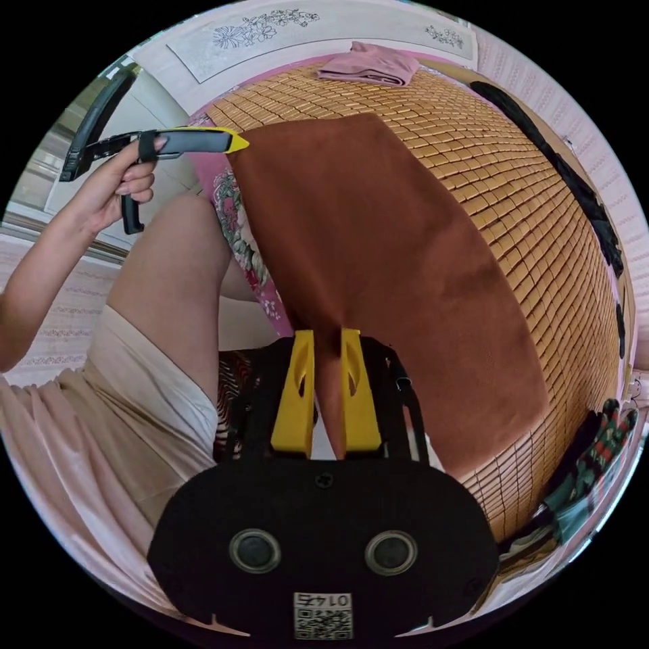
(1) need distance point (x=268, y=430) to point (x=293, y=487)
Options: 6.7 centimetres | 2.5 centimetres | 11.1 centimetres | 4.1 centimetres
Solution: 2.5 centimetres
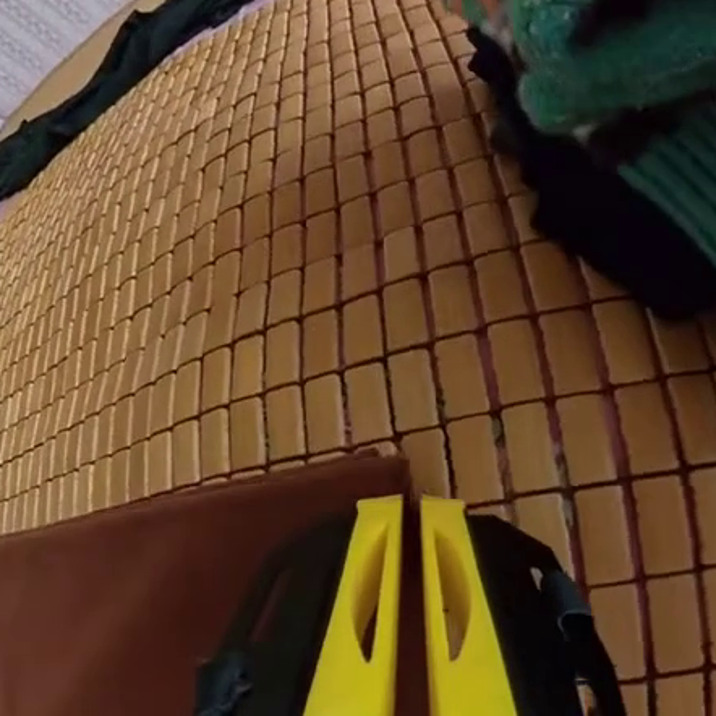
(2) need distance point (x=614, y=258) to point (x=493, y=425)
Options: 8.0 centimetres | 15.6 centimetres
Solution: 8.0 centimetres
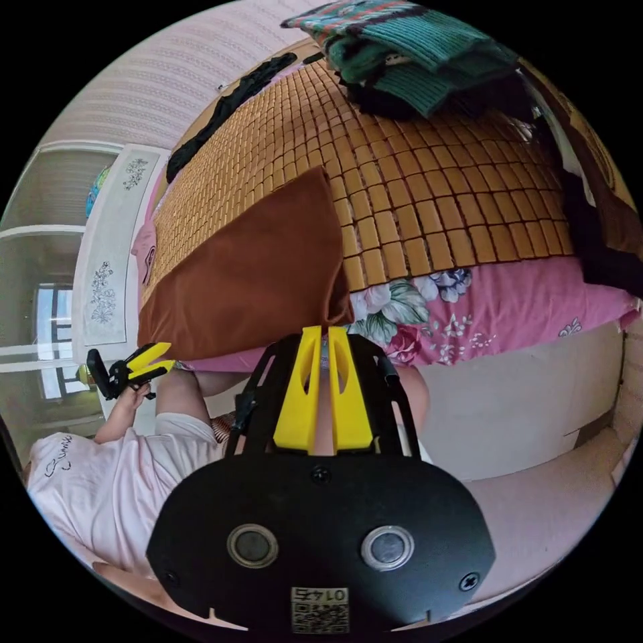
(3) need distance point (x=185, y=410) to point (x=385, y=171)
Options: 44.4 centimetres | 31.0 centimetres | 63.7 centimetres
Solution: 63.7 centimetres
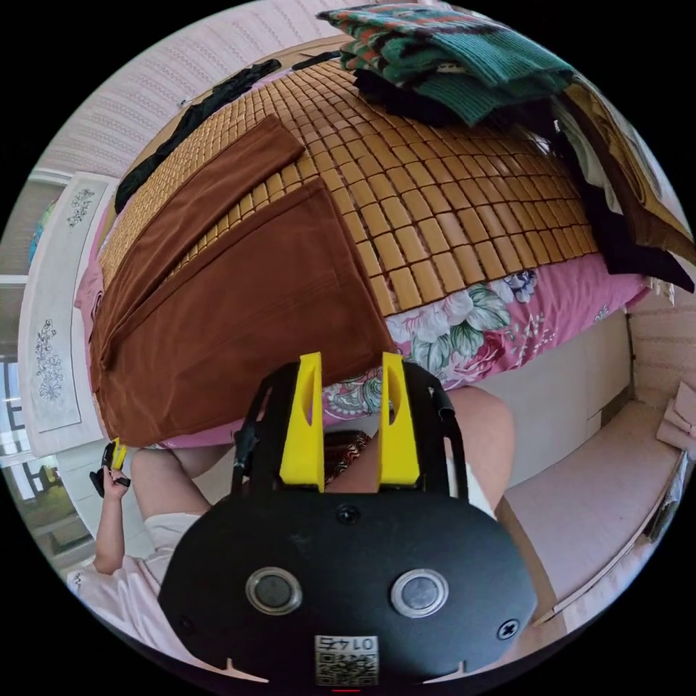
(4) need distance point (x=278, y=457) to point (x=399, y=452)
Options: 1.7 centimetres | 4.3 centimetres | 2.7 centimetres | 6.8 centimetres
Solution: 4.3 centimetres
